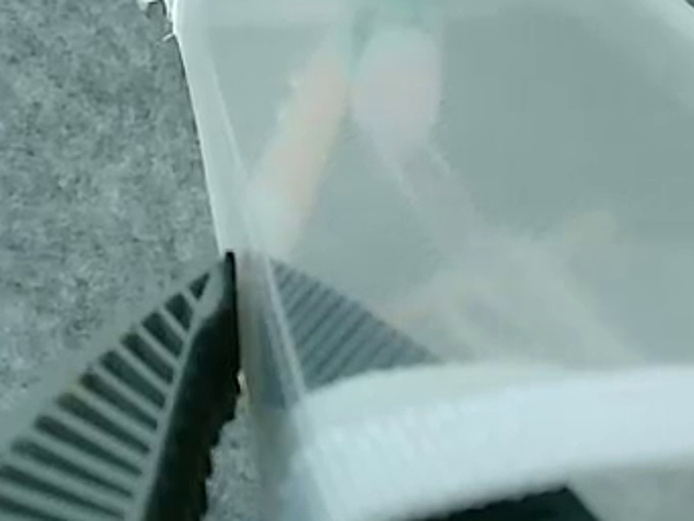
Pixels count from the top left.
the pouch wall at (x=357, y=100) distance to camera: 20 cm.
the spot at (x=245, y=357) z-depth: 10 cm.
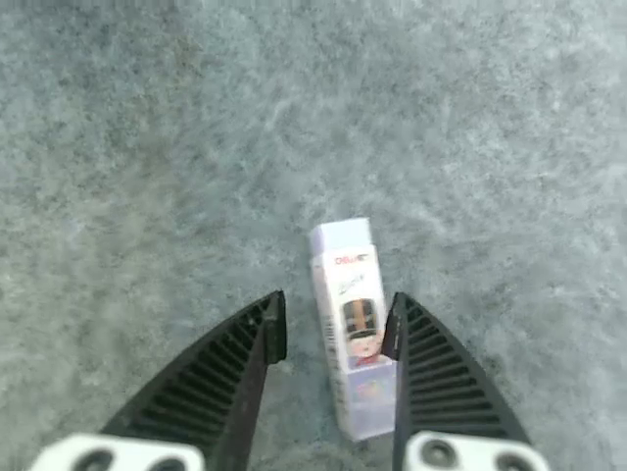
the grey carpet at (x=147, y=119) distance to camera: 15 cm.
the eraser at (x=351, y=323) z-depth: 13 cm.
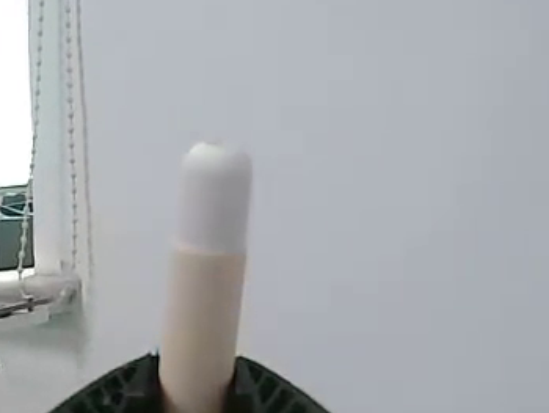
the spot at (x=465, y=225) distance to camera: 42 cm.
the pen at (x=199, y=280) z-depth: 12 cm.
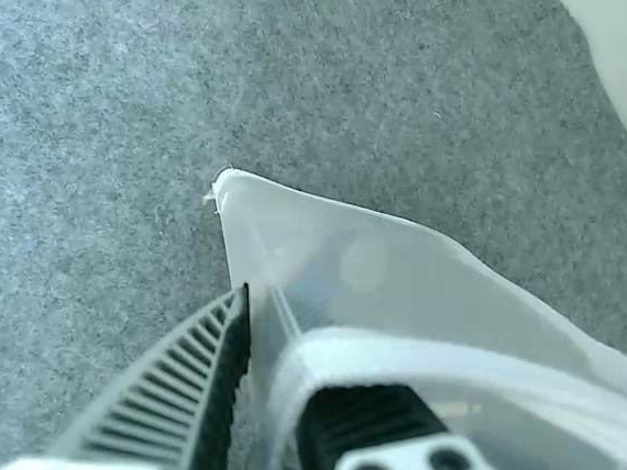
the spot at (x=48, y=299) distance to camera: 26 cm.
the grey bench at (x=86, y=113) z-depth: 27 cm.
